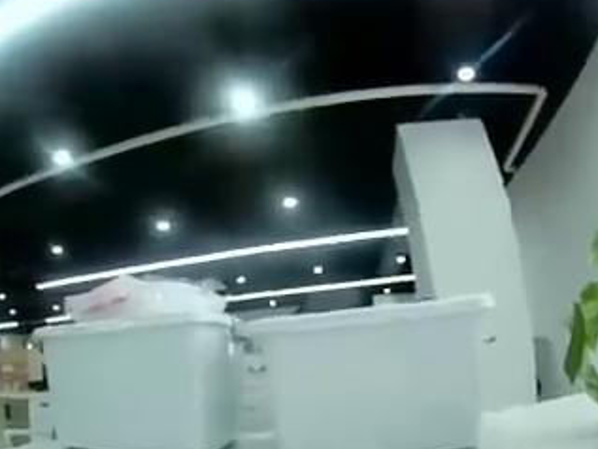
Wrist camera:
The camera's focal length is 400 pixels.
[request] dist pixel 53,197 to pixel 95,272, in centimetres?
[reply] 157.0 cm.
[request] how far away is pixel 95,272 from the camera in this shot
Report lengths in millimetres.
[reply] 5025 mm.
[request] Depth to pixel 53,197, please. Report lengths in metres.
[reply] 3.845 m.
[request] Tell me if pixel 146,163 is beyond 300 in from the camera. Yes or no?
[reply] No.
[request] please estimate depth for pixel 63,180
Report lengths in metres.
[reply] 3.619 m.
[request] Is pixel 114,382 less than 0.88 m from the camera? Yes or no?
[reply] Yes.
